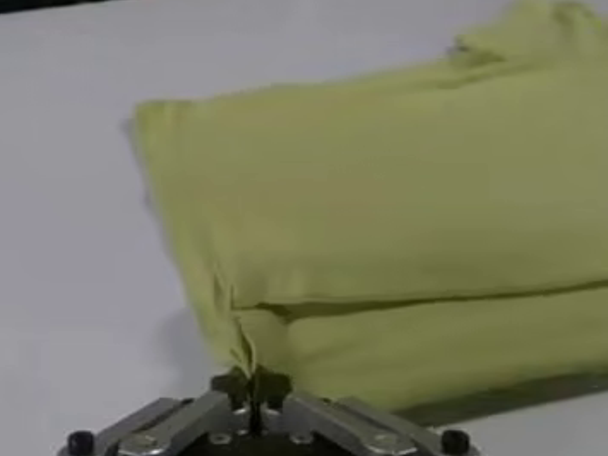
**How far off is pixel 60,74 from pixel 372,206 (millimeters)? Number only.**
300

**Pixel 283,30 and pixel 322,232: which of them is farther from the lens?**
pixel 283,30

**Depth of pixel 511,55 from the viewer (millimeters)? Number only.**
488

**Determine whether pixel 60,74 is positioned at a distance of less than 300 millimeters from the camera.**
No.

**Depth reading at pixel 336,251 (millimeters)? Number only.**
298

